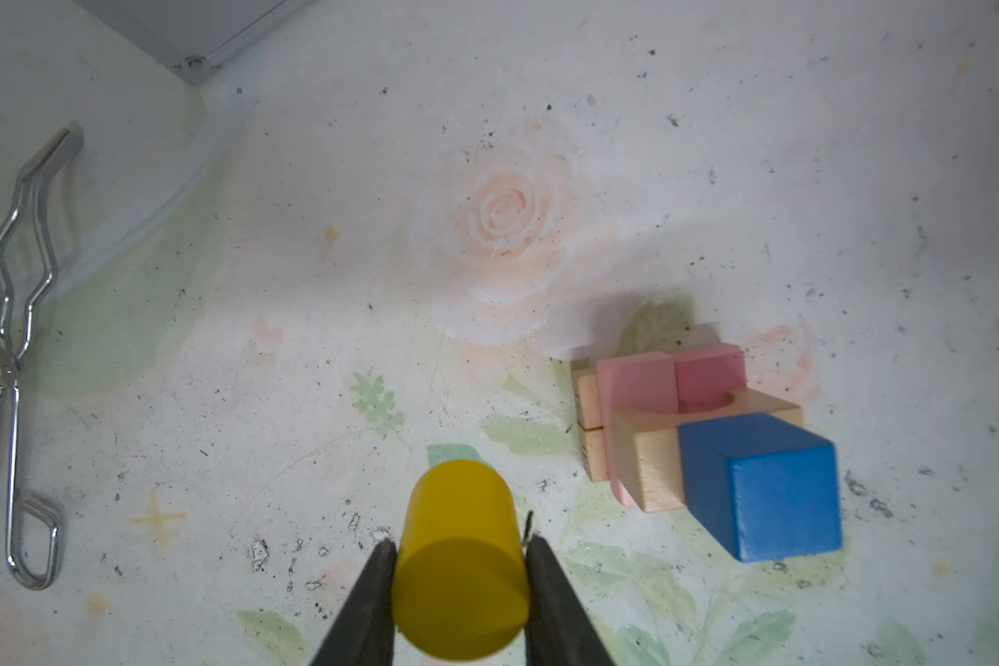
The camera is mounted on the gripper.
Measuring sideways from the blue block at x=759, y=466, which edge of the frame, right or left, could a ruler reach only in the longest distance? -> left
Rotate this picture by 180°. Which side is the blue block at x=759, y=466 on relative to the yellow cylinder at x=461, y=591, left or right? -> left
Measuring in pixels up from the bottom edge of the photo, is the yellow cylinder at x=461, y=591 at a greater height than the blue block at x=759, y=466? -> no
Calling sorted(objects, key=lambda o: o.y) on pixel coordinates with y pointing down, which is first, the blue block at x=759, y=466 or the yellow cylinder at x=461, y=591? -> the blue block
